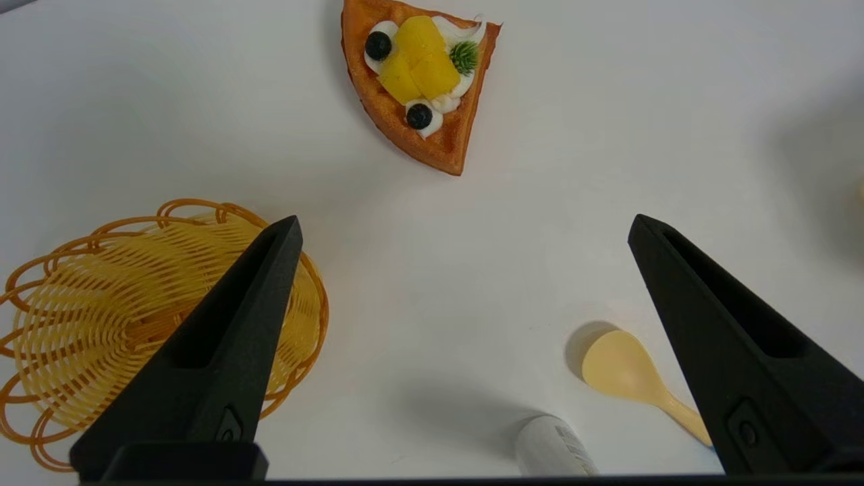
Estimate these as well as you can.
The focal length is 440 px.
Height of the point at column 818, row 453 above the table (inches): 8.3
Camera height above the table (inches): 10.6
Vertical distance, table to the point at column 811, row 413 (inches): 8.2
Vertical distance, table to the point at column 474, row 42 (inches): 1.8
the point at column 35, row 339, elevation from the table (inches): 1.6
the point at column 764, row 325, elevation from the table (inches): 7.4
